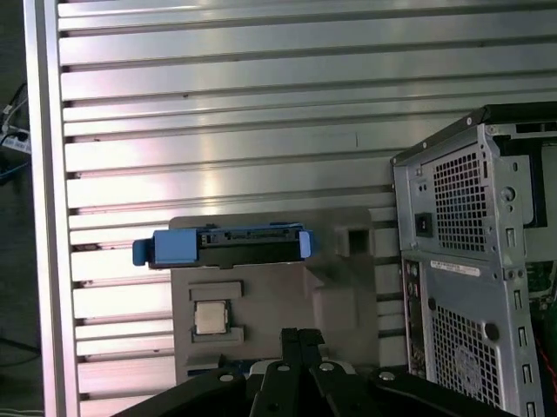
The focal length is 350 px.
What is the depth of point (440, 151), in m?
0.292
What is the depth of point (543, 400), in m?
0.207
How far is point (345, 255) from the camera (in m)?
0.335
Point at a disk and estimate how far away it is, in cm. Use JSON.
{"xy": [223, 245], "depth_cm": 22.2}
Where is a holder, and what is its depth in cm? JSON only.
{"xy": [340, 294], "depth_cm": 37.1}
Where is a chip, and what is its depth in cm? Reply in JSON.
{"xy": [209, 316], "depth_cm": 35.7}
